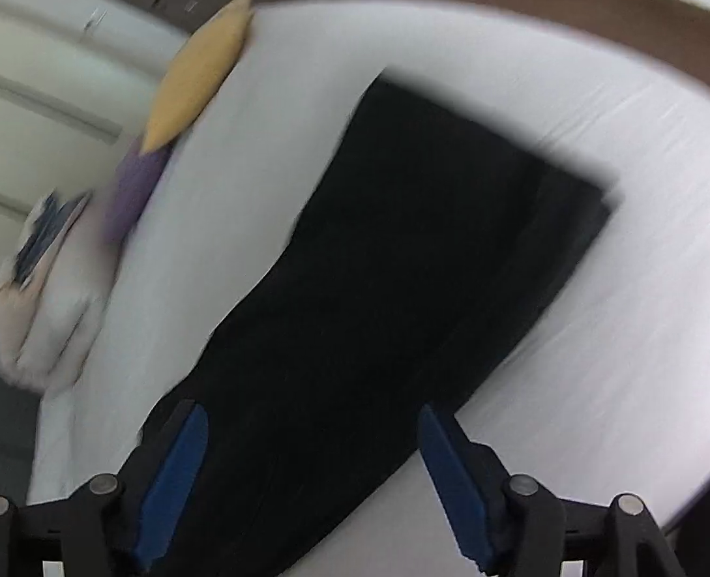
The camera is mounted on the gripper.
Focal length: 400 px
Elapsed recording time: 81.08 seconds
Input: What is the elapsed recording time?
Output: 81.08 seconds
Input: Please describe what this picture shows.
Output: The picture shows a dark piece of fabric, apparently a garment, lying on a white sheet-like surface beneath a gripper with blue pads, with yellow and purple items and a pile of fabric along the far left side.
Input: Estimate how far from the lens the spot at pixel <196, 306> is.
Output: 473 mm.
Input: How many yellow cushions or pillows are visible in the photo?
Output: There is one yellow cushion or pillow visible.
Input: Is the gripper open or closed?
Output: The gripper is open.
Input: Where along the depth axis is the spot at <407, 272>, counting from the camera?
Output: 212 mm.
